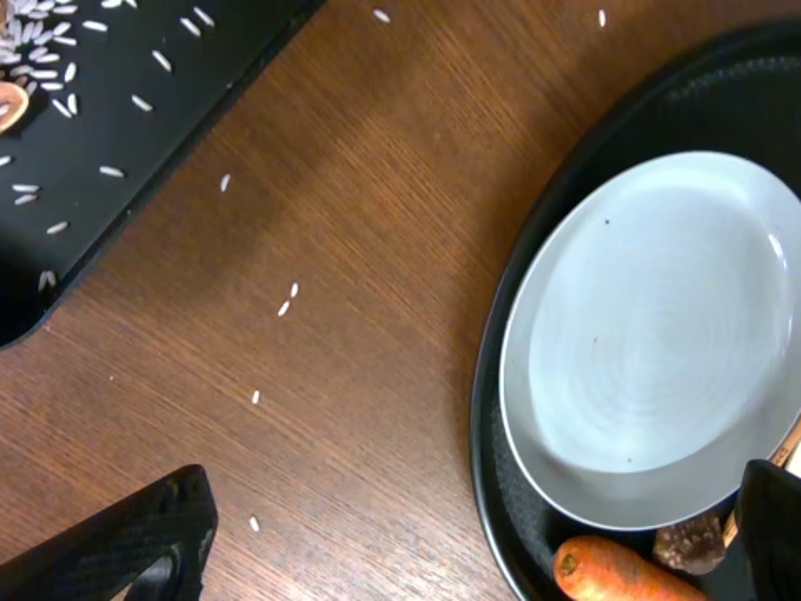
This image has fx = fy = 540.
fingertips to the shallow black tray seen at <95, 184>, forward component along the gripper's axis only?
[A] 11.2 cm
[B] 18.6 cm
Answer: [A]
What's the forward offset of the white plate seen at <663, 334> from the fingertips along the tool axis?
[A] 65.0 cm
[B] 17.0 cm
[C] 33.3 cm
[D] 127.1 cm
Answer: [B]
Is the target, the white plate seen at <663, 334>, left or right of where the fingers are?
[A] right
[B] left
Answer: [A]
Does pointing the jaws straight at the shallow black tray seen at <95, 184> require an upward or a downward shift in the gripper camera image?
[A] up
[B] down
Answer: [A]
In the approach direction, what's the distance between the fingertips and the orange carrot seen at <614, 573>?
[A] 11.0 cm
[B] 36.4 cm
[C] 6.1 cm
[D] 20.0 cm
Answer: [A]
To get the tool pointing straight at the orange carrot seen at <614, 573>, which way do I go and by how much?
[A] 6.7 cm to the left; 16.7 cm up
[B] 6.7 cm to the right; 16.7 cm down
[C] 6.7 cm to the left; 16.7 cm down
[D] 6.7 cm to the right; 16.7 cm up
Answer: [B]
